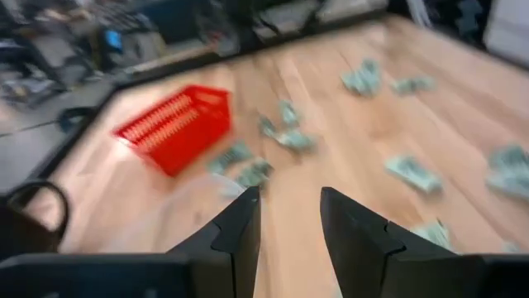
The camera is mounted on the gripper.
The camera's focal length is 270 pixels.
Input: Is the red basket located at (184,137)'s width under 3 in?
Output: Nope
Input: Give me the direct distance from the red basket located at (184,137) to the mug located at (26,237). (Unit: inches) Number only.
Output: 7.3
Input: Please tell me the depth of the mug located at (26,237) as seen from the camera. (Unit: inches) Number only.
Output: 9.8
